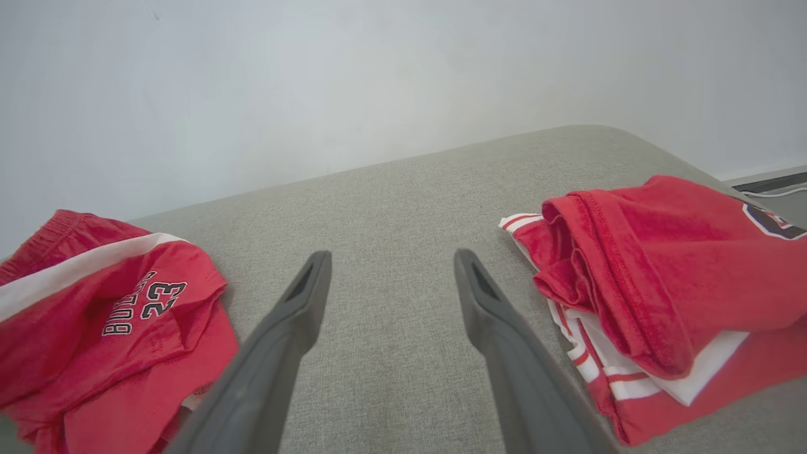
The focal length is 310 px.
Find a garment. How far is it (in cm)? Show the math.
Location: (668, 262)
Edge pixels: (635, 188), (726, 404)
Apparent size = √((726 - 635)² + (404 - 188)²) = 234 px
Actual size ≈ 12.8 cm
Distance from the camera = focal length · actual size / apparent size = 310 · 12.8 / 234 = 17.0 cm
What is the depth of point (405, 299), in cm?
22.6
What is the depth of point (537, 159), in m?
0.365
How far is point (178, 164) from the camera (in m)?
0.565
